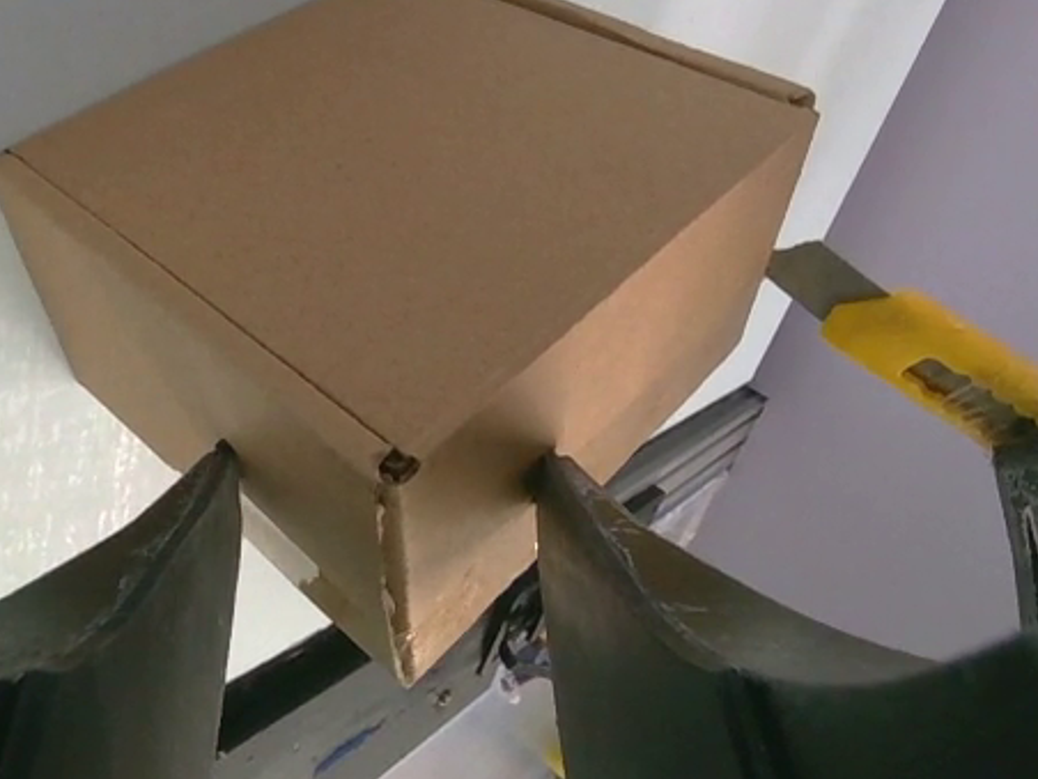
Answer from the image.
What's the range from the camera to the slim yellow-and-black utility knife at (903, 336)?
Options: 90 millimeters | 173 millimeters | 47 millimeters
173 millimeters
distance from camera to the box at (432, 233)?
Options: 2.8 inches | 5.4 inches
5.4 inches
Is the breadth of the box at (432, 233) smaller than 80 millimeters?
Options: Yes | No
No
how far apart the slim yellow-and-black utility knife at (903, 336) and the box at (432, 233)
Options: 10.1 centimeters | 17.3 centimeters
10.1 centimeters
